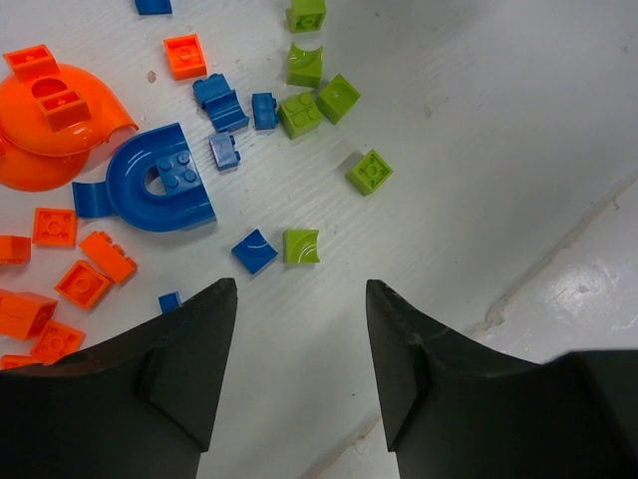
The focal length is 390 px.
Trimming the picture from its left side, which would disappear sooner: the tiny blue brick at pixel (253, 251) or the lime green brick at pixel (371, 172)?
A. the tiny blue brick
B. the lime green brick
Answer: A
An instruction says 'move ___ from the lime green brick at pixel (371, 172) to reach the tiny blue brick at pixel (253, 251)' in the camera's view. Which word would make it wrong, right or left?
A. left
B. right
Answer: B
